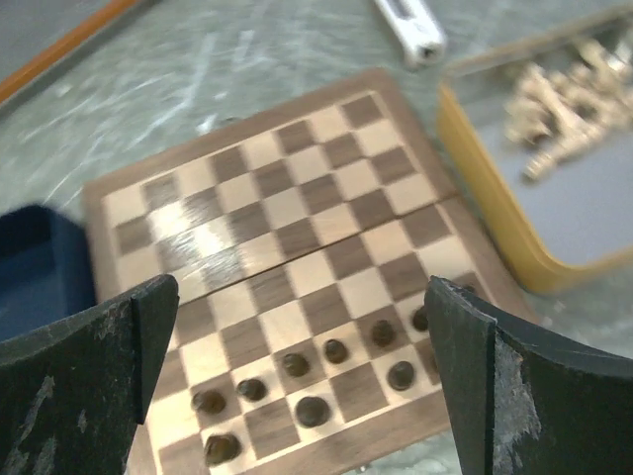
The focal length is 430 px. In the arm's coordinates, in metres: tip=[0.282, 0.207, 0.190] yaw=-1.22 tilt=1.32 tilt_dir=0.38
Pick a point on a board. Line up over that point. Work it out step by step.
Board: pixel (299, 215)
Going straight down, the gripper lands at: (334, 361)
Gap right in the image ≈ -0.026 m
Gap up in the image ≈ 0.112 m
Image right, in the arm's axes = (cos(yaw), sin(yaw)) = (cos(-1.22), sin(-1.22)) = (0.344, -0.939)
Image up, in the arm's axes = (-sin(yaw), cos(yaw)) = (0.939, 0.344)
Move = gap right · image right + gap up · image up = -0.026 · (0.344, -0.939) + 0.112 · (0.939, 0.344) = (0.096, 0.063) m
New position = tip + move = (0.282, 0.207) + (0.096, 0.063) = (0.378, 0.270) m
Length of the move = √(0.096² + 0.063²) = 0.115 m
Lined up before the move (within 0.02 m)? 0.115 ≥ 0.02, so no
